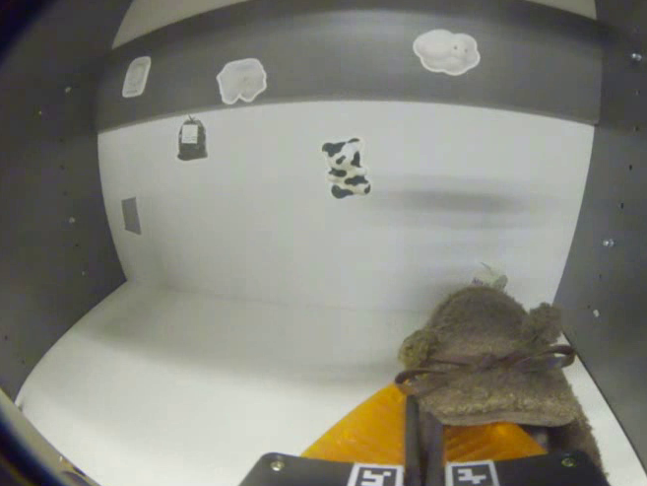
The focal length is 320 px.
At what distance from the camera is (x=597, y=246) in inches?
6.69

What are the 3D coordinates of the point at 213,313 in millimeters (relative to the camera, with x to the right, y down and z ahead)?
(-111, 75, 290)

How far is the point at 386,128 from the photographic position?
0.713 feet

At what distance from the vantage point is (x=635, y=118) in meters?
0.114

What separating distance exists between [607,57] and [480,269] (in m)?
0.238

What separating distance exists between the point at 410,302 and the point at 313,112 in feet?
0.651

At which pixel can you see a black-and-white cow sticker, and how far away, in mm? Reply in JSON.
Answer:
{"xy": [347, 168], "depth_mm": 237}

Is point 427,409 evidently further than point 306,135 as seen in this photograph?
No

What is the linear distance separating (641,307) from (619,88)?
0.179 meters

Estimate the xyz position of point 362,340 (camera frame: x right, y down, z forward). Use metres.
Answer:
(0.028, 0.088, 0.242)

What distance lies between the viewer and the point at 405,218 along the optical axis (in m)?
0.241

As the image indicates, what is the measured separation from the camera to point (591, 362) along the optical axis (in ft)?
0.512

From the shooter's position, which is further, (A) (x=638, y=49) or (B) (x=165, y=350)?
(B) (x=165, y=350)

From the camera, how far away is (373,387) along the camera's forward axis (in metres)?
0.190

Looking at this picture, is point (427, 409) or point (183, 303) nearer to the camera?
point (427, 409)

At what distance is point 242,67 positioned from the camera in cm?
22.3

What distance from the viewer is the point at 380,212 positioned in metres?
0.244

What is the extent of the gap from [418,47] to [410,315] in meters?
0.253
